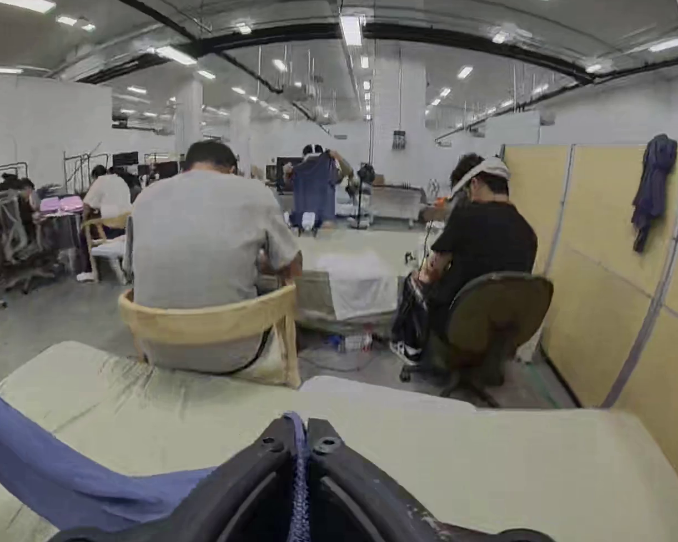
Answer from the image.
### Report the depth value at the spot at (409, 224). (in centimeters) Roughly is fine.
584 centimeters.

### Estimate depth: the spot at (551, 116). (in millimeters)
6929 millimeters.

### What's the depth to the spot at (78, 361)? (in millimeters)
753 millimeters.

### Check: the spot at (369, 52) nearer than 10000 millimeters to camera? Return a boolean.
True

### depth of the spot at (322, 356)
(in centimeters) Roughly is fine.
174 centimeters.

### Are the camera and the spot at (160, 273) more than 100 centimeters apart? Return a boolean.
False

